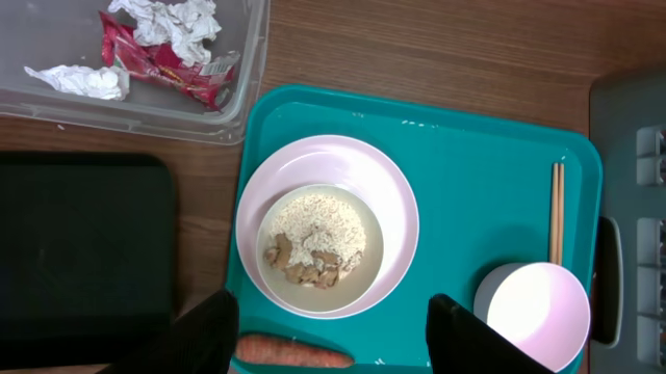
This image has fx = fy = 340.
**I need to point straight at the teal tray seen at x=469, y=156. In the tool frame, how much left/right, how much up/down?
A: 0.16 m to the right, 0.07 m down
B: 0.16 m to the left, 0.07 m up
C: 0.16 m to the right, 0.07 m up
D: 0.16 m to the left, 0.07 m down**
A

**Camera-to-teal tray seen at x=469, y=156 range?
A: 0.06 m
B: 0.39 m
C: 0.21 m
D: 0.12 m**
B

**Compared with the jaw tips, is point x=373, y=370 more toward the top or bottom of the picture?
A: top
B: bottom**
B

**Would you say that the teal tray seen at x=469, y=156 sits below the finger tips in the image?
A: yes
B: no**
B

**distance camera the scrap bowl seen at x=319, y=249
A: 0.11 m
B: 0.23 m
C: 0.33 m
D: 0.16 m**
C

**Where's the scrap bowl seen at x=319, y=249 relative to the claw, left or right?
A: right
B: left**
B

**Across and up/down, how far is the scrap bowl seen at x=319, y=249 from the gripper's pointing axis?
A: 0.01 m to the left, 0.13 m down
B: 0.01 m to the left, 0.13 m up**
A

